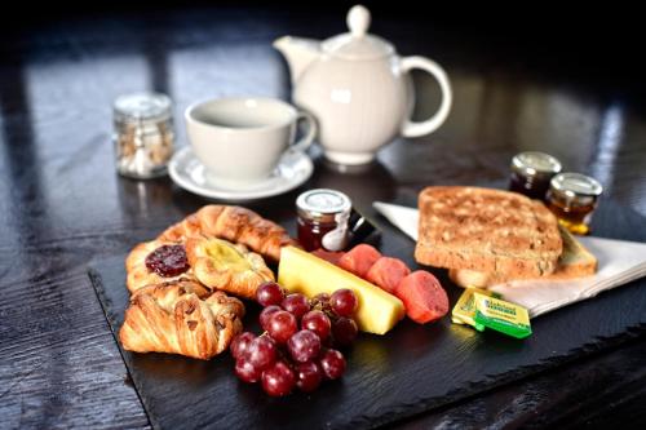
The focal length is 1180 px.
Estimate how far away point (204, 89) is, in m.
1.430
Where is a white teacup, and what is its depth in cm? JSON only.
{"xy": [244, 137], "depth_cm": 111.4}
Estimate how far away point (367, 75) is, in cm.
117.5
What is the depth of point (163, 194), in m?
1.145
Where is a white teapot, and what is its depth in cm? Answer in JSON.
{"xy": [358, 89], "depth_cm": 117.3}
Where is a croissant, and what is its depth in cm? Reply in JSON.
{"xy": [233, 229], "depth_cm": 100.6}
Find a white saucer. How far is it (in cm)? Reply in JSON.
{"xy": [264, 189], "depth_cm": 114.7}
